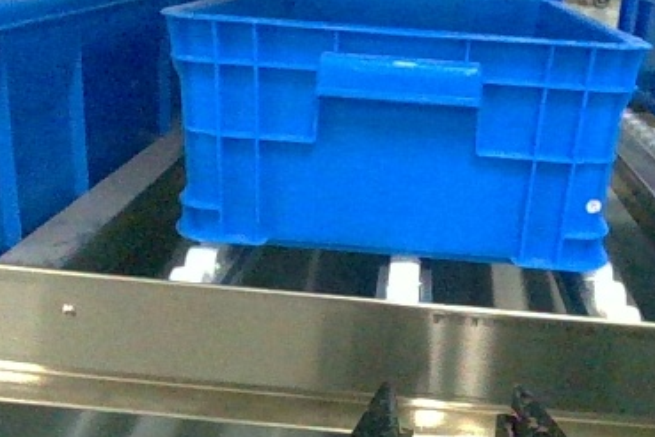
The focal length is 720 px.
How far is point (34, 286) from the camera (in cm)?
42.1
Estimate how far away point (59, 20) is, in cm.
47.8
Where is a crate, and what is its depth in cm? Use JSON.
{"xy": [393, 119], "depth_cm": 46.7}
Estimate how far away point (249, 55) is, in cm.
45.3
